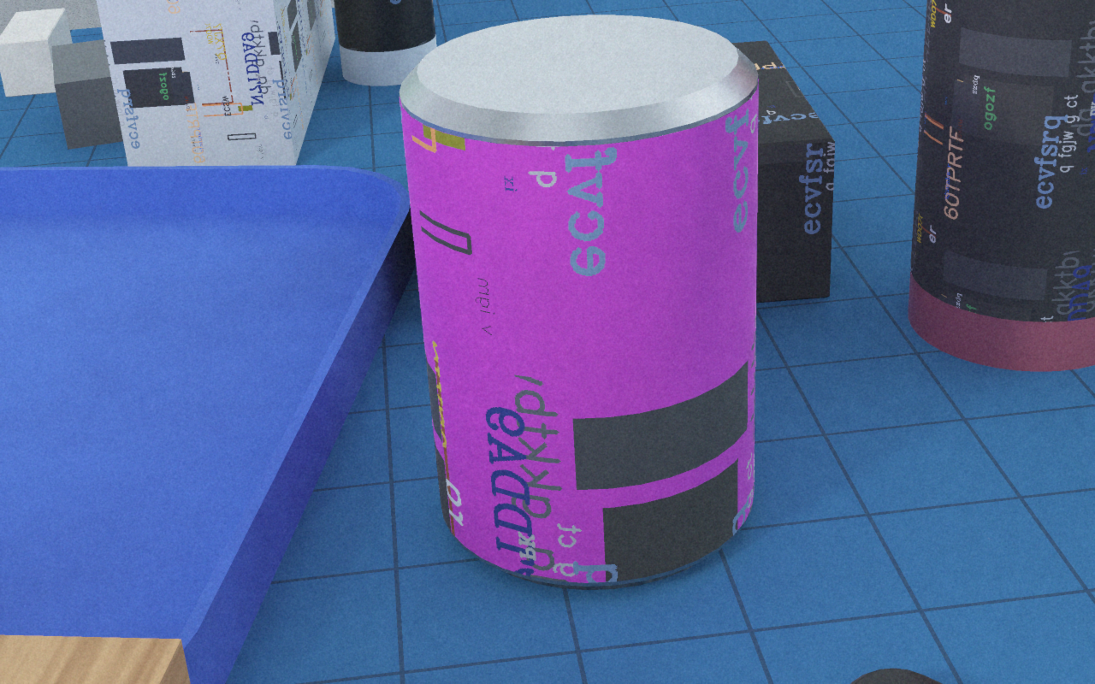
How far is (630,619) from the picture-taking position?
1.078ft

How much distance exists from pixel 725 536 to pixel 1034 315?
4.75 inches

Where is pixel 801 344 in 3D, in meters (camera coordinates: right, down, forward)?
(0.072, 0.001, 0.434)

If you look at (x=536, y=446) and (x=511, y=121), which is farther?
(x=536, y=446)

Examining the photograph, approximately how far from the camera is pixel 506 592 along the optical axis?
1.113ft

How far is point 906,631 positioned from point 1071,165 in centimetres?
13.6

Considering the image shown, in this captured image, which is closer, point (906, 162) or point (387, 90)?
point (906, 162)

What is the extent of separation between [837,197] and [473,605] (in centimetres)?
24.8

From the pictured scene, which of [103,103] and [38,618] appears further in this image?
[103,103]

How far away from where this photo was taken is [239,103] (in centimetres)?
56.8

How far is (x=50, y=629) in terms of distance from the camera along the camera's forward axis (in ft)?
1.087

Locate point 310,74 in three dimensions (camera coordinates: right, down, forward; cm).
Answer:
(-9.8, -11.1, 63.7)

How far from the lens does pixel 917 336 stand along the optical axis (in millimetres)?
435

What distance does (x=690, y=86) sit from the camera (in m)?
0.297

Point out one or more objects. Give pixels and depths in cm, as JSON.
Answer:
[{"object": "block", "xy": [85, 94], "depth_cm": 60.5}]

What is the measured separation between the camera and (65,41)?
2.314ft

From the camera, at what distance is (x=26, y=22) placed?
2.275 feet

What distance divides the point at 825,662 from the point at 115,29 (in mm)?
367
